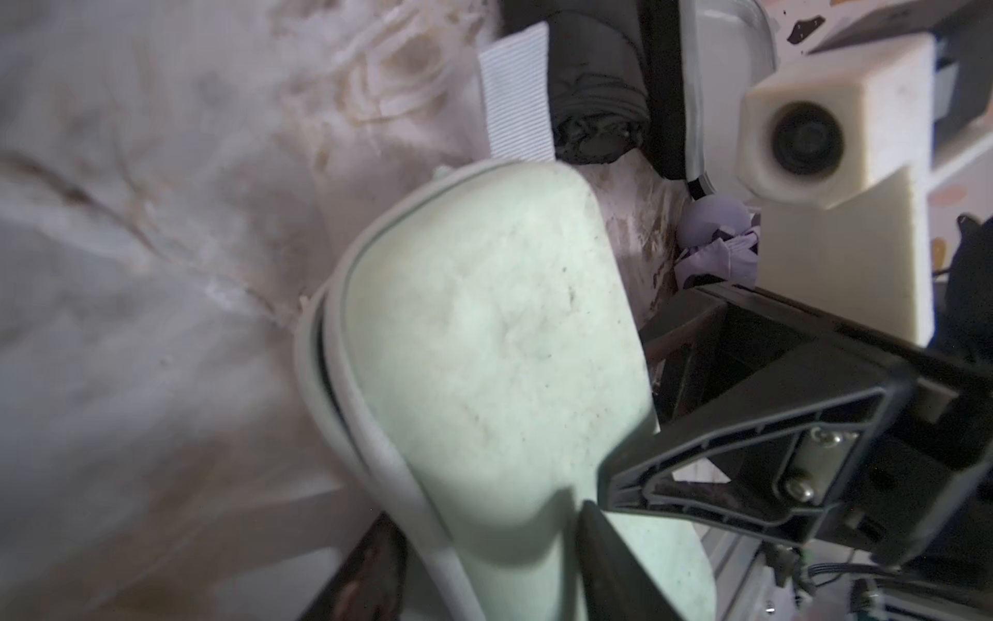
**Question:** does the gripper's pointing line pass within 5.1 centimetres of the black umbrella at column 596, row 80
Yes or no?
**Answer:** no

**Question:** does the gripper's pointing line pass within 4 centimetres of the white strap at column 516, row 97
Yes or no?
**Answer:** no

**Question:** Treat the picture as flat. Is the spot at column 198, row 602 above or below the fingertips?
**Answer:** below

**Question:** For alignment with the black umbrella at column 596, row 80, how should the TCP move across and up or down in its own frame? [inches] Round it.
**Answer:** right by 2 inches; up by 4 inches

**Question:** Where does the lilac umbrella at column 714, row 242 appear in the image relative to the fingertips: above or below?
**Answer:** above

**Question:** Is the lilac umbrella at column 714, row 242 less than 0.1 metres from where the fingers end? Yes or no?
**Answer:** no

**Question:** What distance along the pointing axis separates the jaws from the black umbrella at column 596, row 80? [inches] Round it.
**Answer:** 3 inches

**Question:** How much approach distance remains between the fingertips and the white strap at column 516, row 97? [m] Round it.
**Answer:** 0.08 metres

